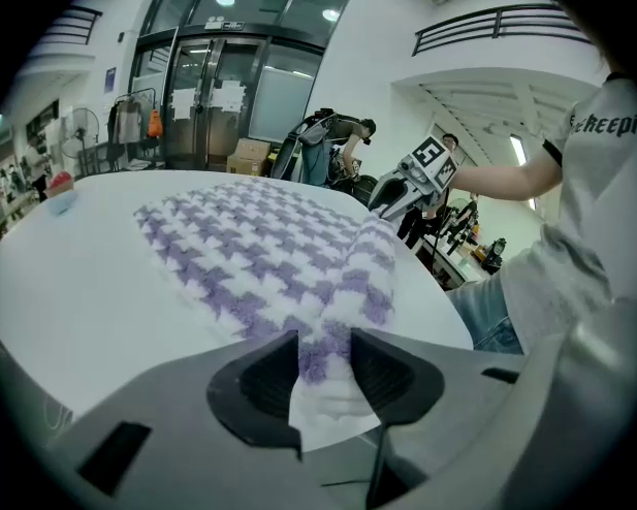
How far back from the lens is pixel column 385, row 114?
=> About 217.0 centimeters from the camera.
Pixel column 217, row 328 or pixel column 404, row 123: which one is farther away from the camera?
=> Pixel column 404, row 123, I'd say.
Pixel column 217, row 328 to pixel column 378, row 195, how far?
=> roughly 36.1 centimeters
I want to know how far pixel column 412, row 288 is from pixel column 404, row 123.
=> I'd say 371.6 centimeters.
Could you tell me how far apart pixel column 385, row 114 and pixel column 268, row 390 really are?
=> Looks like 366.4 centimeters.
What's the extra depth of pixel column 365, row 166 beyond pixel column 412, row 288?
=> 259.3 centimeters farther.
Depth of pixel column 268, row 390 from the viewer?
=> It's 6.5 centimeters away.
